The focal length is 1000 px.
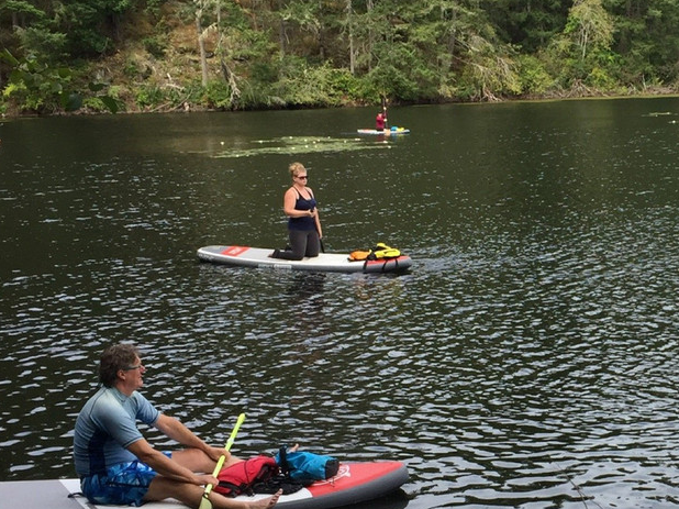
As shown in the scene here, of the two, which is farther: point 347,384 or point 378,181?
point 378,181

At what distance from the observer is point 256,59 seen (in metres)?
68.6

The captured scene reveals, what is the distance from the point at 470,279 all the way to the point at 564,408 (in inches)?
297

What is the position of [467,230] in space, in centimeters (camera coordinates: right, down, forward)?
(327, -62, 2545)

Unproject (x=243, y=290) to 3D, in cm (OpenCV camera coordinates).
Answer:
(-193, 74, 2046)

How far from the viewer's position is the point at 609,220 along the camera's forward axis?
26.0 m

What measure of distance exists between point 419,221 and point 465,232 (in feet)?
6.81

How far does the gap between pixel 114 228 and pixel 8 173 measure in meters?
12.4

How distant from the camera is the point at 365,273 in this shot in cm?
2140

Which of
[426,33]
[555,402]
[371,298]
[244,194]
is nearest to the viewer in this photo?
[555,402]

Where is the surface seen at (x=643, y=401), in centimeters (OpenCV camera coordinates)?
(407, 197, 1305)

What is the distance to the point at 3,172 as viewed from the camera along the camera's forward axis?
38.4 meters

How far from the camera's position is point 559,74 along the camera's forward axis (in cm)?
7343

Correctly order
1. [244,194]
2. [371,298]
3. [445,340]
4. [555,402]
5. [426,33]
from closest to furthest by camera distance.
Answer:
[555,402] < [445,340] < [371,298] < [244,194] < [426,33]

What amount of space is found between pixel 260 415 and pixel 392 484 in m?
3.19

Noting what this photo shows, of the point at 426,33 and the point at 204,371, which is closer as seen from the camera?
the point at 204,371

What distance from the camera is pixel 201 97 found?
220 ft

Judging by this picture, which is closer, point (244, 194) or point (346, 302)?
point (346, 302)

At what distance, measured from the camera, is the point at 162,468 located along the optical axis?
1007cm

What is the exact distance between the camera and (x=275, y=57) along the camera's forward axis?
2731 inches

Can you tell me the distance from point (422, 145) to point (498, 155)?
5.13m

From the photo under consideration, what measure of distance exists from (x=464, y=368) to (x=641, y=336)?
3.28m

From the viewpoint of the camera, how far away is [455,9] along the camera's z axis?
231ft
